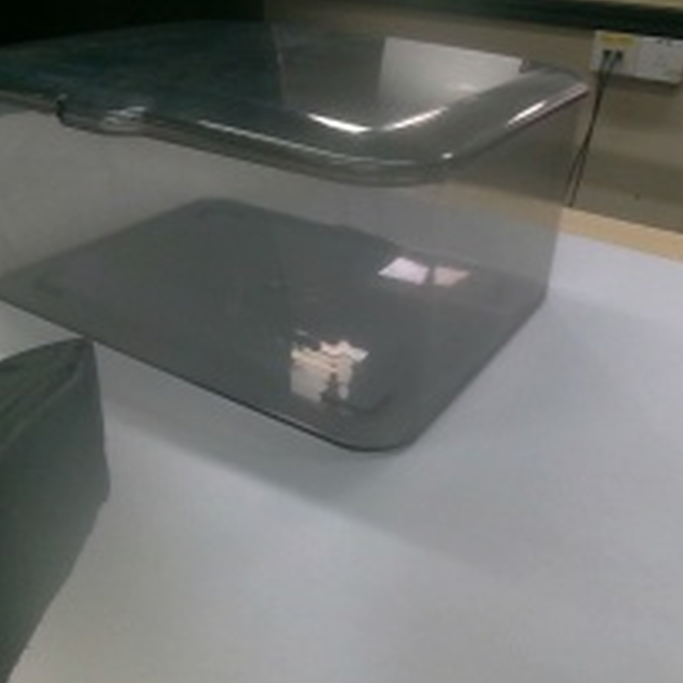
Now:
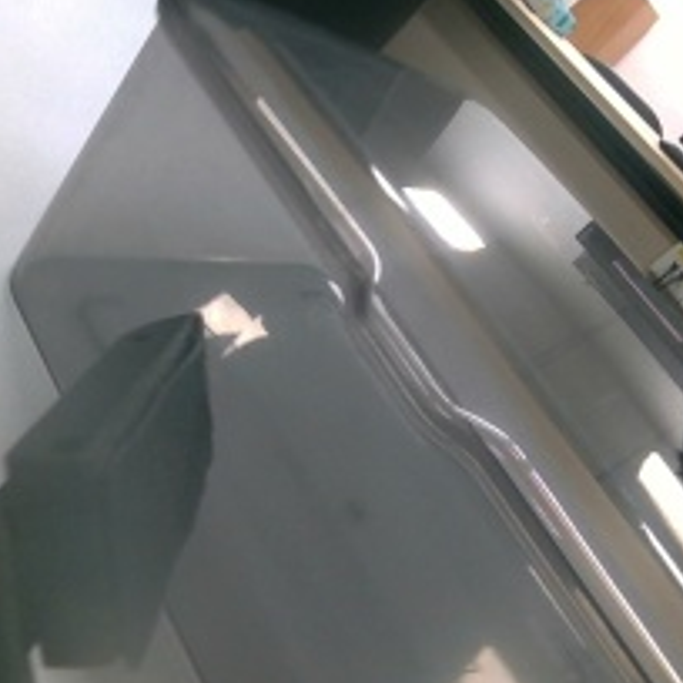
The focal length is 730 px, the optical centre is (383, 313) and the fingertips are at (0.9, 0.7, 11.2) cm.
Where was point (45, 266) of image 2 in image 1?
[6, 278]
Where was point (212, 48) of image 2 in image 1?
out of view
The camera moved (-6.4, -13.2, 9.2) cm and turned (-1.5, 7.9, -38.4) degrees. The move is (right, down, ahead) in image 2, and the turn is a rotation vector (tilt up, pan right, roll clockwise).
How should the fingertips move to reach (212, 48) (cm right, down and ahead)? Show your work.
Same point in image 1: out of view, so can't triangulate
Estimated depth ≈ 16.2 cm
Right of the camera = (x - centre x) × depth / focal length = (212 - 383) × 16.2 / 730 = -3.8 cm
Down from the camera = (y - centre y) × depth / focal length = (48 - 313) × 16.2 / 730 = -5.9 cm
Offset = (right, down, depth) - fingertips = (-3.8, -5.9, 16.2) - (0.9, 0.7, 11.2) = (-4.7, -6.6, 5.0) cm
Between the fingers? no
